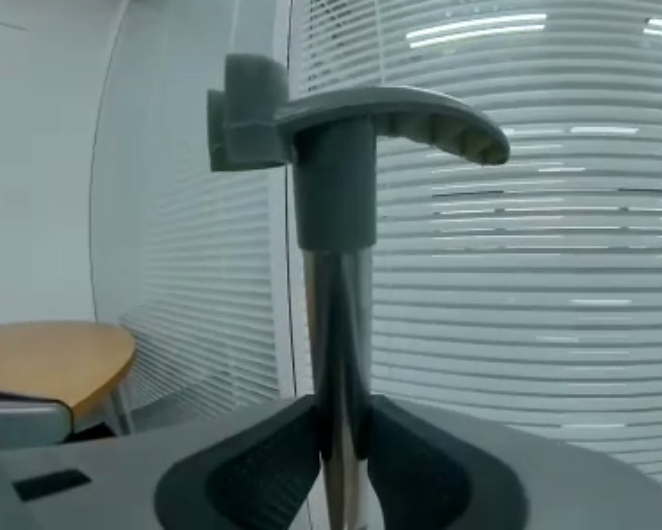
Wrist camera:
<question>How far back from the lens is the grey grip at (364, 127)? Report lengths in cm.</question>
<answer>6.7</answer>
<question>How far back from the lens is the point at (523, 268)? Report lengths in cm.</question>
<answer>27.3</answer>
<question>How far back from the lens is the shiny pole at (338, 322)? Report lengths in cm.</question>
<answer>8.0</answer>
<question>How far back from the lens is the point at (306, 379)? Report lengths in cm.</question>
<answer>42.5</answer>
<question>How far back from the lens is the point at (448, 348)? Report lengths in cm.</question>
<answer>32.2</answer>
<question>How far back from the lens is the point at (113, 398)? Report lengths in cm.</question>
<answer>91.5</answer>
